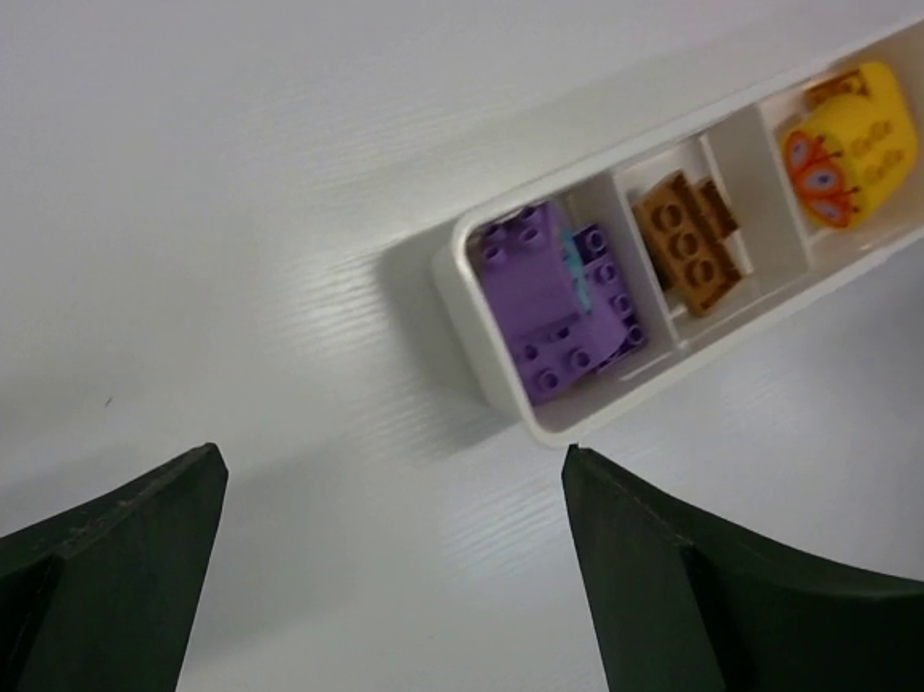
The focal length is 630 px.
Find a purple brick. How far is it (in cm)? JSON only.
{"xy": [558, 342], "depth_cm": 26.7}
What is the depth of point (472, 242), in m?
0.262
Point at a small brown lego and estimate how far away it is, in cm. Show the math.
Pixel: (686, 219)
Edges: (663, 180), (721, 296)
Size in the image = √((721 - 663)² + (296 - 180)²) = 130 px
True size ≈ 6.5 cm
Distance = focal length · true size / size in the image = 630 · 6.5 / 130 = 31.5 cm
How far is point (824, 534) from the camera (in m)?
0.366
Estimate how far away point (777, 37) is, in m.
0.341
